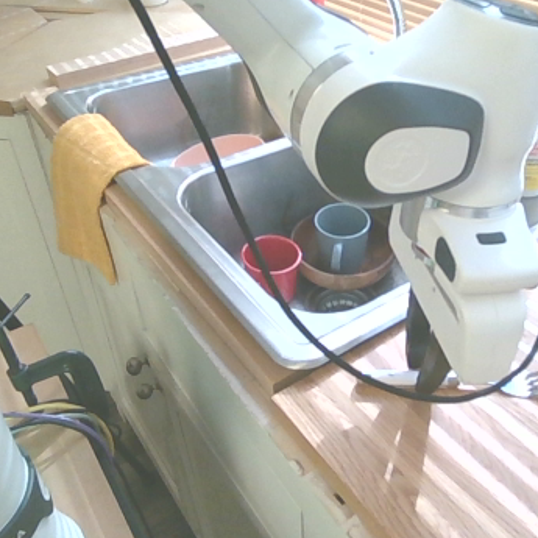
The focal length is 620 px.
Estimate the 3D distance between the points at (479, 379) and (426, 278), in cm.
9.9
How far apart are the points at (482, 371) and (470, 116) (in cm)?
18.7
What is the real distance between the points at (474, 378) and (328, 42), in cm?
25.8
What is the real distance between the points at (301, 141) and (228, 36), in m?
0.097
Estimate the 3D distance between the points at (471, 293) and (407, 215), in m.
0.084
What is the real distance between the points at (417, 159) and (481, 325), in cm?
13.1
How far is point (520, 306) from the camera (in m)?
0.430
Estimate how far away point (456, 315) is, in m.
0.460
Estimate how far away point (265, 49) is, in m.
0.437
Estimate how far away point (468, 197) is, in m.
0.430
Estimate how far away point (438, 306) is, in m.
0.490
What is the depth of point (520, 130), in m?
0.404
